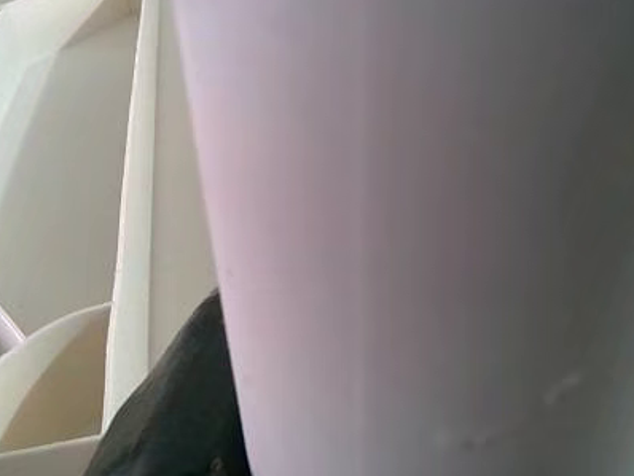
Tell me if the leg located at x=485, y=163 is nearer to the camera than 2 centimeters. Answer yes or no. No.
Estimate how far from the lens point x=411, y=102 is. Roughly 4.7 centimeters.
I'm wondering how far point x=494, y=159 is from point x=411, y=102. Roughly 0.8 centimeters.
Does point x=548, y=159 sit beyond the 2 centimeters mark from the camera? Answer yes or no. Yes.
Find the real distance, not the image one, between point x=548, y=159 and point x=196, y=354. Roughly 4.0 centimeters.
